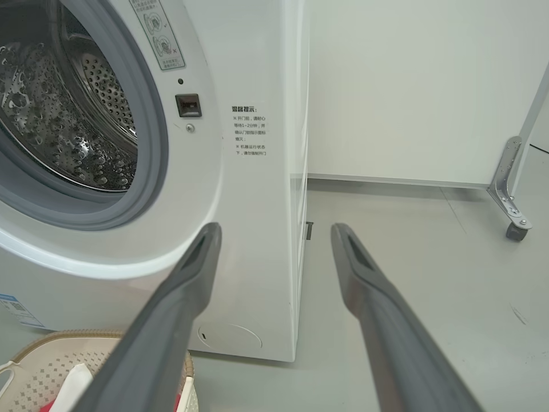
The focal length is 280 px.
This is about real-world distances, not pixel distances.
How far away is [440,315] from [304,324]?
26.9cm

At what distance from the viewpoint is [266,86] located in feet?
0.689

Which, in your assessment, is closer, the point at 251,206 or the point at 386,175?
the point at 251,206

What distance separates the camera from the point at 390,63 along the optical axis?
0.668 m

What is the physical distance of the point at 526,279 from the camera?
2.055ft

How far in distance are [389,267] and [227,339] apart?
0.410 meters

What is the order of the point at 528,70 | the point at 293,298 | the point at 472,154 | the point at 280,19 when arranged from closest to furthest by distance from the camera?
the point at 280,19 < the point at 293,298 < the point at 528,70 < the point at 472,154

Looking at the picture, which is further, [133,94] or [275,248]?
[275,248]

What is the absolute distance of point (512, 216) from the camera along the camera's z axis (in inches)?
28.33

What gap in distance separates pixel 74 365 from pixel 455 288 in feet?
2.397

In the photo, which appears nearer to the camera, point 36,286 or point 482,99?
point 36,286

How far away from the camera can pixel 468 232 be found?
75.6cm

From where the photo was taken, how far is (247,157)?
24.5cm

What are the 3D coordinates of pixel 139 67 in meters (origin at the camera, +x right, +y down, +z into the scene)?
(-0.112, -0.114, 0.225)

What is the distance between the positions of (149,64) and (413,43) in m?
0.635

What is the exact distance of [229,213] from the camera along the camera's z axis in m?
0.284

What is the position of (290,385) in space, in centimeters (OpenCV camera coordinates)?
(2.6, 29.1, 45.9)

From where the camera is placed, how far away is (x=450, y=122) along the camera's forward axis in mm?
728

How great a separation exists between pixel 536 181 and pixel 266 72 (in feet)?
3.810

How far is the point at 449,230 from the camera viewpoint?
76.5cm

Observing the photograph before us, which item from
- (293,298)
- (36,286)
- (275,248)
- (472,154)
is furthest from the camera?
(472,154)

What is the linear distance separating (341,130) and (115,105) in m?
0.572

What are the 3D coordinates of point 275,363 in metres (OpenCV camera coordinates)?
(0.001, 0.270, 0.487)
